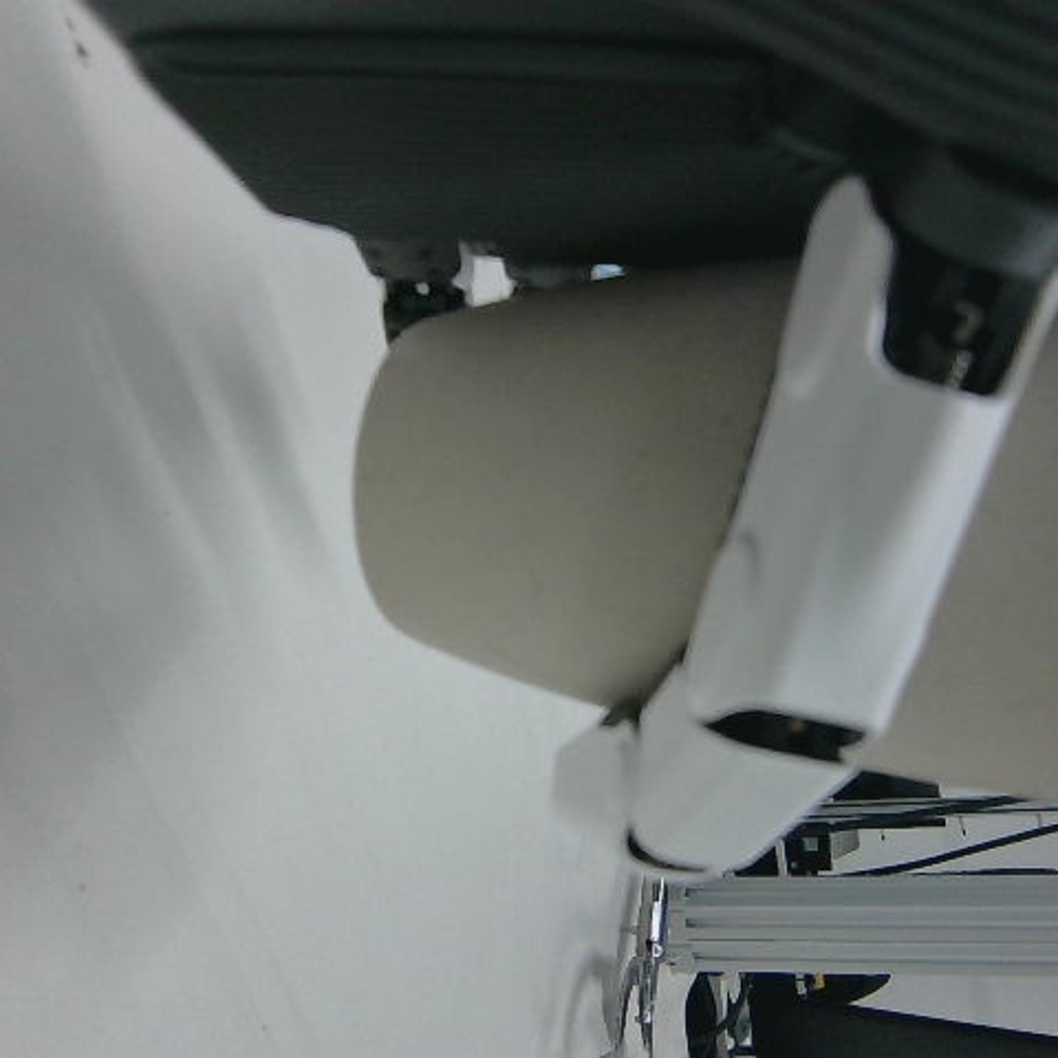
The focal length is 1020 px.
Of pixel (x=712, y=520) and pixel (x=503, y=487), pixel (x=712, y=520) is higher.
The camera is 6.2 in above the work surface.
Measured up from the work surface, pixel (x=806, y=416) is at 6.1 in.
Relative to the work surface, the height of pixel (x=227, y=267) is 0.0 in.
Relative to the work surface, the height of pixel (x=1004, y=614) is 6.8 in.
